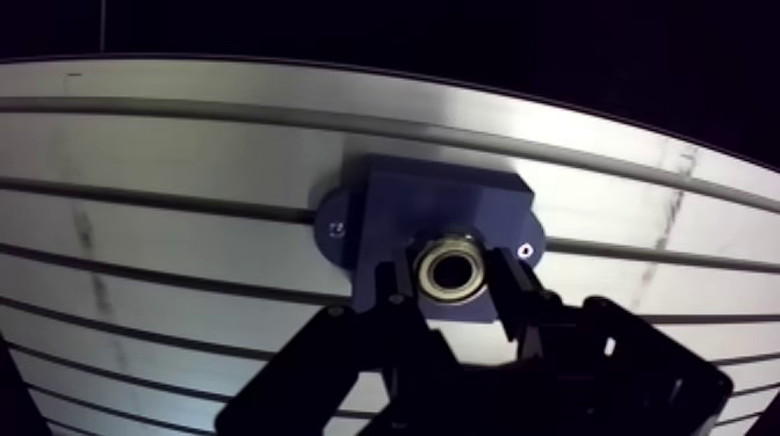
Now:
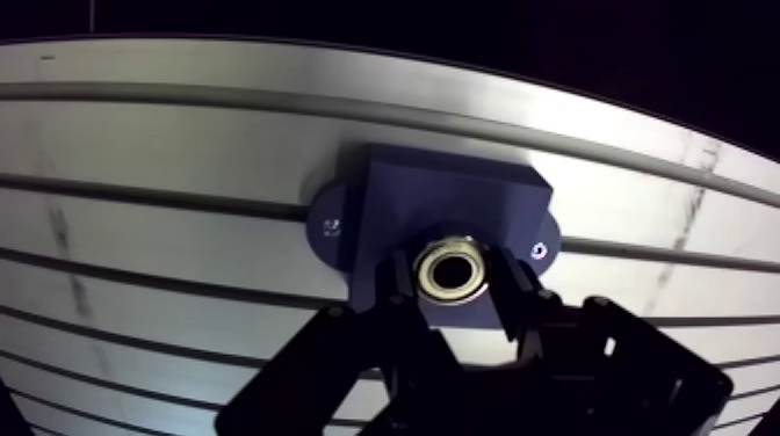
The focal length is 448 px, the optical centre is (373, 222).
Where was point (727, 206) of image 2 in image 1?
[707, 208]
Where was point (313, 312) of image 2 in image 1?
[315, 311]
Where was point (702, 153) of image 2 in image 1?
[680, 158]
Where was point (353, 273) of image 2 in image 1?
[356, 271]
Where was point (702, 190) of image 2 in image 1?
[681, 193]
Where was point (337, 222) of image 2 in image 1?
[341, 224]
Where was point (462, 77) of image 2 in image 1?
[449, 93]
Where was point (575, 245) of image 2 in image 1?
[560, 245]
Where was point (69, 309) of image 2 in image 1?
[90, 306]
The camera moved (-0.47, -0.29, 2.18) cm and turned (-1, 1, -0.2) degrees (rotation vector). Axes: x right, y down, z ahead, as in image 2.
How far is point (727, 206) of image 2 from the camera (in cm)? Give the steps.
Same point in image 1: (707, 208)
Lens distortion: too large to triangulate
Depth ~ 20.4 cm
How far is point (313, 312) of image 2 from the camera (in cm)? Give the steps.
Same point in image 1: (315, 311)
Lens distortion: small
With the camera's turn undone = (315, 311) rotated by (1, -1, 0.2) degrees = (307, 303)
Shift in y = 303 - 312 = -9 px, too small to triangulate
Depth ~ 22.6 cm
